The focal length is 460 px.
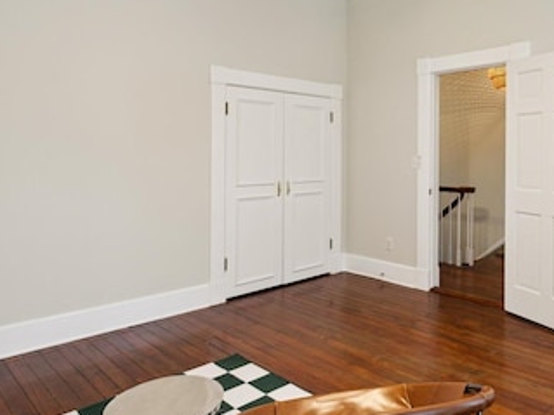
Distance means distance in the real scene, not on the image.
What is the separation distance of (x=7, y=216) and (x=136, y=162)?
864 mm

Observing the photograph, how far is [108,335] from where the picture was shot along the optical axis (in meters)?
3.91

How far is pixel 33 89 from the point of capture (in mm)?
3547

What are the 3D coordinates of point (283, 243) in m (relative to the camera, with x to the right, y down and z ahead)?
(0.13, 0.35, 4.90)

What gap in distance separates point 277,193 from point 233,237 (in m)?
0.62

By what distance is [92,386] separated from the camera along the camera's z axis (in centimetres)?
314

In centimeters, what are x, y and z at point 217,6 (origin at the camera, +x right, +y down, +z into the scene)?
(-50, -184, 419)

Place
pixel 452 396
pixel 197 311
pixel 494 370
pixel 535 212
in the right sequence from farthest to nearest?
pixel 197 311, pixel 535 212, pixel 494 370, pixel 452 396

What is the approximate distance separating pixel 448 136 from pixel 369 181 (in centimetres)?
190

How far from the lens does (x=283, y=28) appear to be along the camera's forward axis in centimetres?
461

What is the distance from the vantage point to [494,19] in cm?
365

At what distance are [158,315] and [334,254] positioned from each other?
1.97 meters

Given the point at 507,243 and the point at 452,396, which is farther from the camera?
the point at 507,243

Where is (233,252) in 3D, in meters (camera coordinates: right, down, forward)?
(-0.34, 0.39, 4.57)

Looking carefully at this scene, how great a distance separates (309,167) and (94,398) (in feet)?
9.30

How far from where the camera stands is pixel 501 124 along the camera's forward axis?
5.70m

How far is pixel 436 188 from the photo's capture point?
444 centimetres

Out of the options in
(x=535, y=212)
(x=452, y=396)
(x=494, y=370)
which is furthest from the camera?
(x=535, y=212)

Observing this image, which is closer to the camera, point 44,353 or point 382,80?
point 44,353

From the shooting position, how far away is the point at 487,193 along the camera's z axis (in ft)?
19.6

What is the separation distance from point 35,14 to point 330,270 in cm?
356

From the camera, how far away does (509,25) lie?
3.53m

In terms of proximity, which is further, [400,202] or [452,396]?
[400,202]
